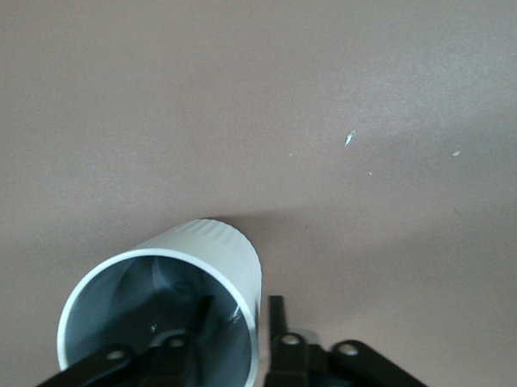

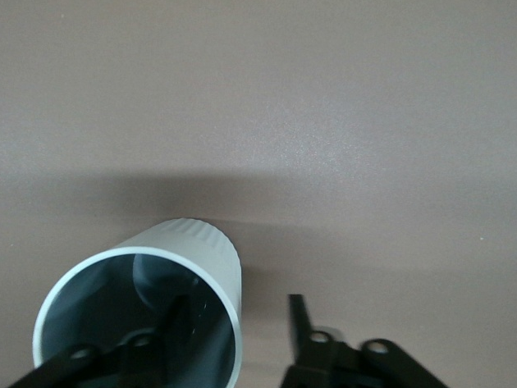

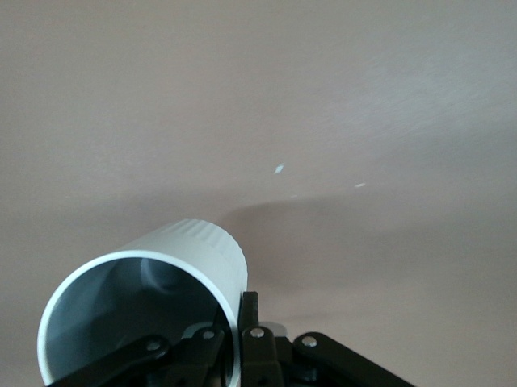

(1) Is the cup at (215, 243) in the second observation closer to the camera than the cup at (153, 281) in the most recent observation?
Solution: Yes.
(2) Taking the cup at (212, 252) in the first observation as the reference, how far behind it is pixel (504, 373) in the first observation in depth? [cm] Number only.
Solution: 6.8
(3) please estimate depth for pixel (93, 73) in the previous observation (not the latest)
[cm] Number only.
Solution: 20.6
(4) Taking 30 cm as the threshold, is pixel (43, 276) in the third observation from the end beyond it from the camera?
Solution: No.
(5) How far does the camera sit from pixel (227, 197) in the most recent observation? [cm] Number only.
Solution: 27.4
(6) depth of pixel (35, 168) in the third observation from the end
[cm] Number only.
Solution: 22.8
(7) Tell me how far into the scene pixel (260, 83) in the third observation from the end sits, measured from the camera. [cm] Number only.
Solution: 21.6
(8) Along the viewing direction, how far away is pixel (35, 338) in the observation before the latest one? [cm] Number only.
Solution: 12.9
